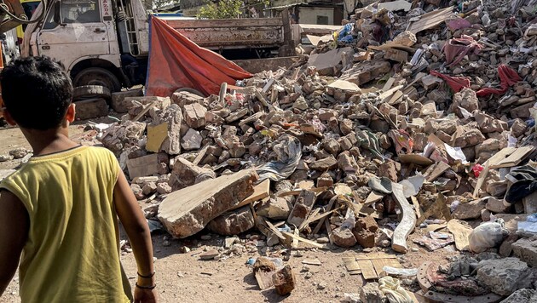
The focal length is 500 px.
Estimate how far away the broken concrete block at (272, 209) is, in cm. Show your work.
Edge pixels: (257, 209), (291, 209)
True span ≈ 34.2 cm
Span in pixels = 291 - 257 = 34 px
Distance = focal length · true span / span in pixels = 500 · 34.2 / 34 = 502.9 cm
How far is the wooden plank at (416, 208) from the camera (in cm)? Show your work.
Edge pixels: (412, 195), (420, 217)
True span ≈ 24.4 cm
Span in pixels = √((420 - 412)² + (217 - 195)²) = 23 px
Distance = focal length · true span / span in pixels = 500 · 24.4 / 23 = 530.4 cm
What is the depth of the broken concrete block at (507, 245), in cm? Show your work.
Edge pixels: (512, 233), (502, 257)
True span ≈ 20.8 cm
Span in pixels = √((512 - 502)² + (257 - 233)²) = 26 px
Distance = focal length · true span / span in pixels = 500 · 20.8 / 26 = 400.0 cm
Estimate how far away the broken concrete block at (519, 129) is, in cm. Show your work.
Edge pixels: (517, 118), (517, 137)
True span ≈ 24.0 cm
Span in pixels = 137 - 118 = 19 px
Distance = focal length · true span / span in pixels = 500 · 24.0 / 19 = 631.6 cm
